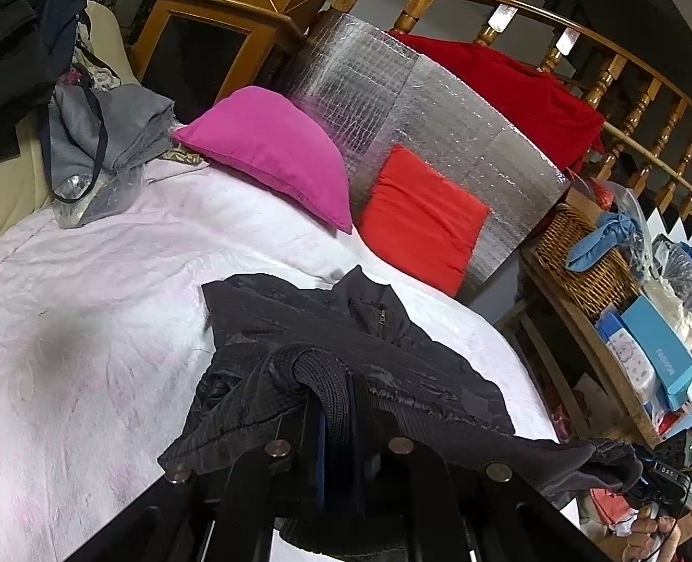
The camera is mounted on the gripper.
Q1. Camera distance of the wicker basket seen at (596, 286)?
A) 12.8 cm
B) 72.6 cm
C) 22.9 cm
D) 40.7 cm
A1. B

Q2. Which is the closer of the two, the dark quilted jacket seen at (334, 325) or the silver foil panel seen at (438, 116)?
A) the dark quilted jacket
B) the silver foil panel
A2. A

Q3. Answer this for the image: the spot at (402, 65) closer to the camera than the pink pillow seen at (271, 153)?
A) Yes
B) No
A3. B

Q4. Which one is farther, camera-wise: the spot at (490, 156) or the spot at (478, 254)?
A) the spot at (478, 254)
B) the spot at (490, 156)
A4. A

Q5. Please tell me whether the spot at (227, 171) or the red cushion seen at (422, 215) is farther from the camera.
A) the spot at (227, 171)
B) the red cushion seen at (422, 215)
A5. B

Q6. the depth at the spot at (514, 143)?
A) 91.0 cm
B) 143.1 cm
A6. A

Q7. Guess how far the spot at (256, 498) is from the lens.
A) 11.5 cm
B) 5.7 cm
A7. B

